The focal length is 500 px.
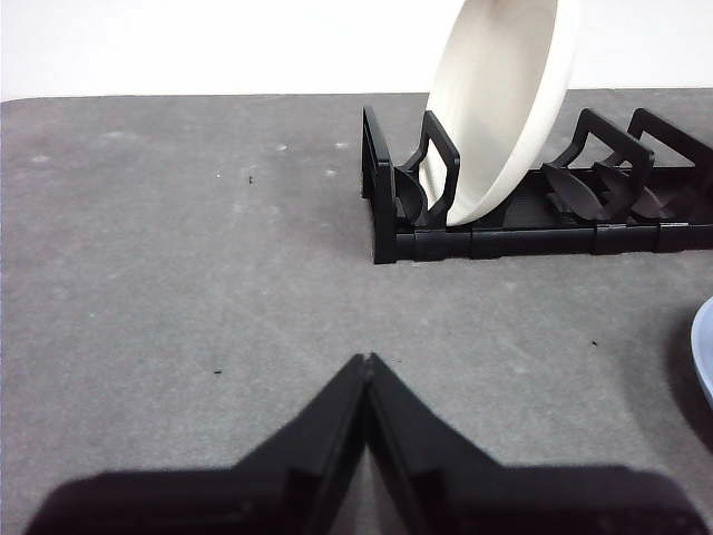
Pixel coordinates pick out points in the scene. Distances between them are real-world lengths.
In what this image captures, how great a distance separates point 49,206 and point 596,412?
0.43 metres

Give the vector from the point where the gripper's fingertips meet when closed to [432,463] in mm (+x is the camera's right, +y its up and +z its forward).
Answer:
(10, -1, -45)

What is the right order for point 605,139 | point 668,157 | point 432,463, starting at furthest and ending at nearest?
point 668,157
point 605,139
point 432,463

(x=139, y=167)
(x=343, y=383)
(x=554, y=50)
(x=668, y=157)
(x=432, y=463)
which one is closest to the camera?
(x=432, y=463)

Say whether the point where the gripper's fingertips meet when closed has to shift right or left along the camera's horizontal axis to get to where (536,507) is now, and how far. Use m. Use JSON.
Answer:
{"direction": "right", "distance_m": 0.016}

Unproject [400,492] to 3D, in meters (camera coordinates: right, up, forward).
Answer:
(0.006, -0.035, 0.080)

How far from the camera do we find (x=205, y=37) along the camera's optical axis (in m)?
0.66

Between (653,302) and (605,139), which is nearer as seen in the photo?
(653,302)

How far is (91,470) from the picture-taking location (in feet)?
0.74

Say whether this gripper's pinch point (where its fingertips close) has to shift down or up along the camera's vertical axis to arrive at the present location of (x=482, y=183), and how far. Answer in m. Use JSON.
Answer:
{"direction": "up", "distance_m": 0.089}

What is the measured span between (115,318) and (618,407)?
0.29 meters

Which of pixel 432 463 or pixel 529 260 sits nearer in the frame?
pixel 432 463

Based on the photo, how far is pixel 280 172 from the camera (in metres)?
0.49

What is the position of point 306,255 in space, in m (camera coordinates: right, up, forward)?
(-0.043, 0.009, 0.371)

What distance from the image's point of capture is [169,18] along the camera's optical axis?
0.64 meters

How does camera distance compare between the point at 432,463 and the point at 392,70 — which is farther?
the point at 392,70

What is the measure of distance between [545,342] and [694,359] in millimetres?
74

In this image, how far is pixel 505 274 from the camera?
355mm

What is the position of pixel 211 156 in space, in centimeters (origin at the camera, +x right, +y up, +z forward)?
(-15.6, 11.3, 51.5)

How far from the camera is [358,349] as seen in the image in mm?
293

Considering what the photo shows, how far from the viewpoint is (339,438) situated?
87mm

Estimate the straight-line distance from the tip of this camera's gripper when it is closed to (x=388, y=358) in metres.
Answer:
0.17

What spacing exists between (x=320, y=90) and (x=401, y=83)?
114 mm

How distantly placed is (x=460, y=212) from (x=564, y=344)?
110 millimetres

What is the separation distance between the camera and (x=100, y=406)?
25.6 centimetres

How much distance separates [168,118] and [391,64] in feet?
0.99

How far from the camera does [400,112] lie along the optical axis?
0.64m
